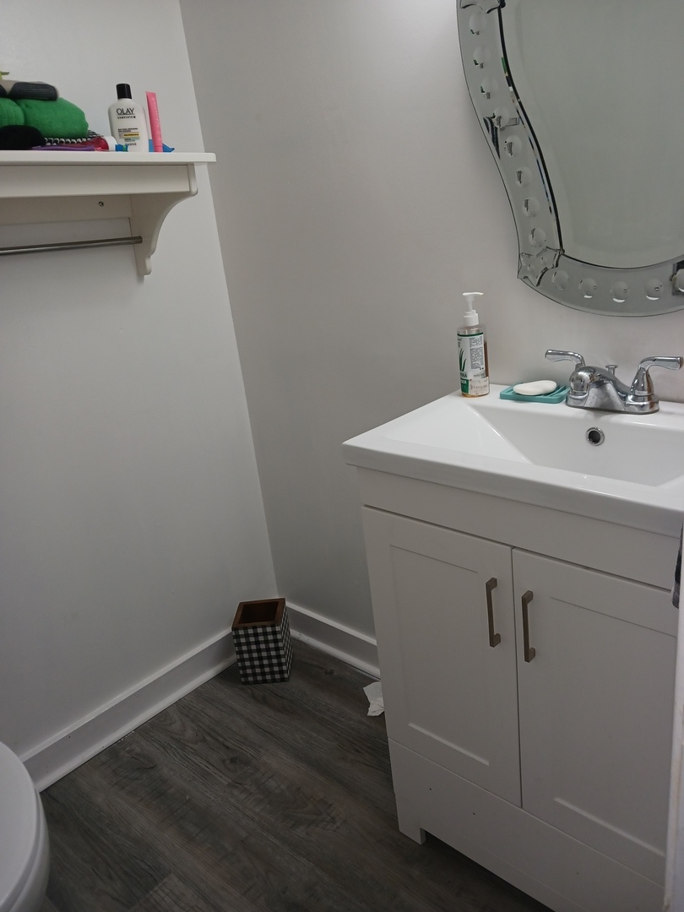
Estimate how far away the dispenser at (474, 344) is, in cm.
135.9
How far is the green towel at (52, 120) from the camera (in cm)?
136.9
